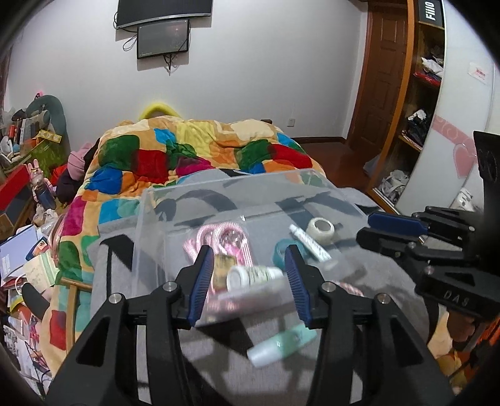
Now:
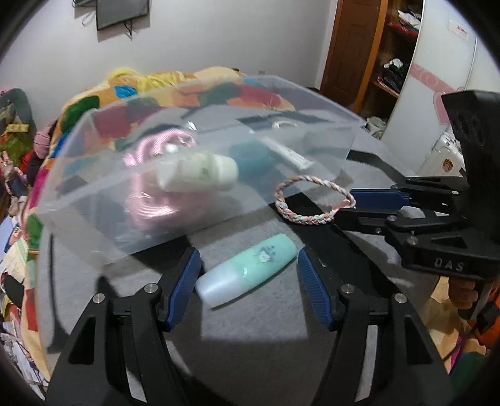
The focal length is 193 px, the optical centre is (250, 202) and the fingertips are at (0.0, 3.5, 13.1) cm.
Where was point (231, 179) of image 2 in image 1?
[279, 288]
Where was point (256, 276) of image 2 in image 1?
[288, 350]
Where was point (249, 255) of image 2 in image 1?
[284, 336]
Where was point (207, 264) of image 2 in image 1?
[254, 339]
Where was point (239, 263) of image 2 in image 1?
[277, 340]
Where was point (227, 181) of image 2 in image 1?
[277, 292]
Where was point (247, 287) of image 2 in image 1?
[281, 356]
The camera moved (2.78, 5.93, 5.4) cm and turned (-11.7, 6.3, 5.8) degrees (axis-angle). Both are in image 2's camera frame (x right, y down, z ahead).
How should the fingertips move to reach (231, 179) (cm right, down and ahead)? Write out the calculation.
Same point in image 1: (279, 288)
Lens distortion: too large to triangulate
Depth ≈ 12.2 cm
Right of the camera = (x - centre x) * depth / focal length = (231 - 250) * 12.2 / 193 = -1.2 cm
Down from the camera = (y - centre y) * depth / focal length = (179 - 202) * 12.2 / 193 = -1.5 cm
Offset = (right, down, depth) - fingertips = (-1.2, -1.5, 12.2) - (0.0, 3.5, 13.1) = (-1.2, -5.0, -0.9) cm
Between the fingers? no
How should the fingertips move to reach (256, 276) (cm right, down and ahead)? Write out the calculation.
Same point in image 1: (288, 350)
Lens distortion: too large to triangulate
Depth ≈ 11.3 cm
Right of the camera ≈ 0.4 cm
Down from the camera ≈ 4.6 cm
Offset = (right, down, depth) - fingertips = (0.4, 4.6, 11.3) - (0.0, 3.5, 13.1) = (0.4, 1.1, -1.8) cm
Between the fingers? yes
